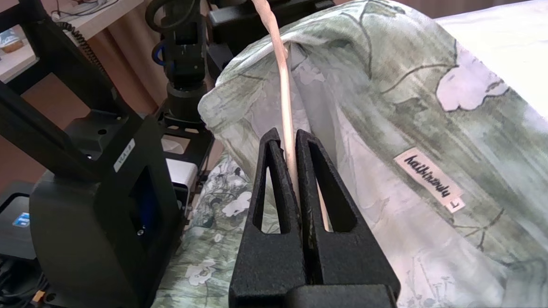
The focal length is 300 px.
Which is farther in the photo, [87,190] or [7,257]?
[7,257]

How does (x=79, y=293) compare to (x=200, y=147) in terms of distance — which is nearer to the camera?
(x=79, y=293)

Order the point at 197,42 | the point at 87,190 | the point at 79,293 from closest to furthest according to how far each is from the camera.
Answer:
the point at 87,190, the point at 79,293, the point at 197,42

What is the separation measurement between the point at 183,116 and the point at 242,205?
302 mm

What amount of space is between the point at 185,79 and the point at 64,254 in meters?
0.381

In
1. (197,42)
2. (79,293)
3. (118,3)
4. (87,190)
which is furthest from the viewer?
(118,3)

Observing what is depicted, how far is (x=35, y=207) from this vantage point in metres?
0.274

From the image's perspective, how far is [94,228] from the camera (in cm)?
28.5

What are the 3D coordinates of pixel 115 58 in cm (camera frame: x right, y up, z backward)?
(-75.0, 45.3, -141.2)

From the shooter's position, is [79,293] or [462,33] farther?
[462,33]

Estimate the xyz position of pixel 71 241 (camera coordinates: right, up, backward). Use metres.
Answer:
(-0.207, -0.089, -0.304)

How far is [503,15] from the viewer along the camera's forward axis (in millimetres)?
685

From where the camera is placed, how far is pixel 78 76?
0.290m

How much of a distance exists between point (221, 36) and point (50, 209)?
22.1cm

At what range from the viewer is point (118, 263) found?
0.331 meters

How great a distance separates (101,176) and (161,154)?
126 millimetres

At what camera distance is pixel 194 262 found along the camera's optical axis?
0.403 metres

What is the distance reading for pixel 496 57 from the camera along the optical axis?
574 mm

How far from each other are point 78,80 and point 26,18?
6.2cm

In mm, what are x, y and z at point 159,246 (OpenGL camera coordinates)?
(-166, -135, -437)

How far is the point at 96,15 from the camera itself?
1113 millimetres

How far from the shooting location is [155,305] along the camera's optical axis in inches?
15.06

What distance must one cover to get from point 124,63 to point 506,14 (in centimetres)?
148.5
